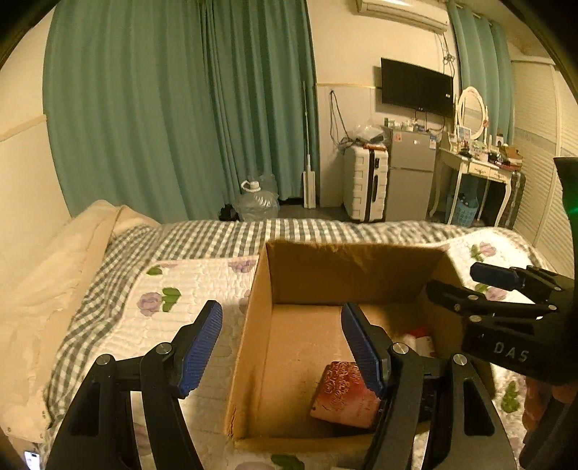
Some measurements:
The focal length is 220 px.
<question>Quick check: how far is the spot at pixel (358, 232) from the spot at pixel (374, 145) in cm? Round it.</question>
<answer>They're about 131 cm apart.</answer>
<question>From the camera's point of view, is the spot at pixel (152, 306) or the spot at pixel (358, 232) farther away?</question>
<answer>The spot at pixel (358, 232), by depth.</answer>
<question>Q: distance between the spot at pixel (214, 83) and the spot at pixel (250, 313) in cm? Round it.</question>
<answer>Approximately 212 cm.</answer>
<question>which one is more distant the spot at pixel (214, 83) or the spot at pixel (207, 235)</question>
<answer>The spot at pixel (214, 83), by depth.</answer>
